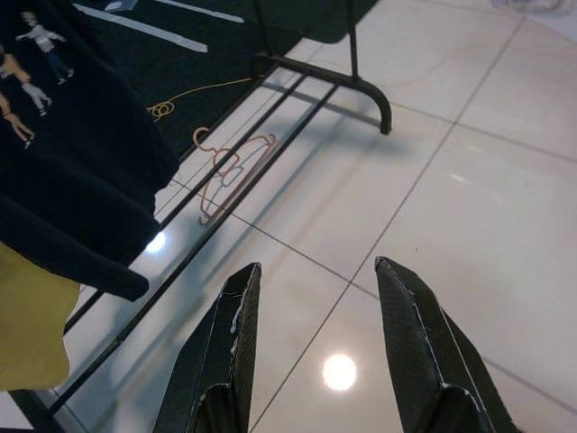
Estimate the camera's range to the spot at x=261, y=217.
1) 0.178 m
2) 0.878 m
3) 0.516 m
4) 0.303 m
2
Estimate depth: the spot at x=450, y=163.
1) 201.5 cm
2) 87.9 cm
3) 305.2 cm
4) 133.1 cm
2
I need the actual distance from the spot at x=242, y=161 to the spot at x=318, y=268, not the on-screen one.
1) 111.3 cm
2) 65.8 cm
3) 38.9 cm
3
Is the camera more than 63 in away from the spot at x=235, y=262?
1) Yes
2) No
2
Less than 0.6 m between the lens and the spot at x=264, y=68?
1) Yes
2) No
2
